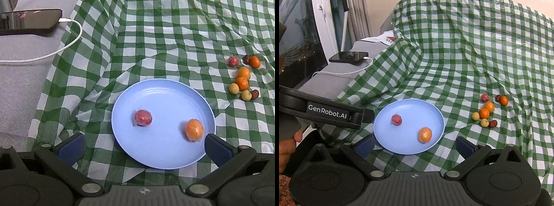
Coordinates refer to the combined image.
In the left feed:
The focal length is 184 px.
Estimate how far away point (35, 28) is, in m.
0.262
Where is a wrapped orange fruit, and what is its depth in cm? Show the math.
Position in the image: (194, 129)
Edges: (190, 119), (197, 140)
Apparent size = sqrt((197 - 190)**2 + (140 - 119)**2) = 22 px
Actual size ~ 4.1 cm
Depth = focal length * actual size / apparent size = 184 * 4.1 / 22 = 34.3 cm
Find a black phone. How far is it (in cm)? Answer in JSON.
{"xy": [23, 22], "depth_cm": 26.7}
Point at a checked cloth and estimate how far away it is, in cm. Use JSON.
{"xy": [201, 0], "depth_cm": 56.1}
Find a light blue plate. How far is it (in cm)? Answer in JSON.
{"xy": [164, 147], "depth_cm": 32.1}
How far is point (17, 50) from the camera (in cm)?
23.8
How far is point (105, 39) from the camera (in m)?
0.451
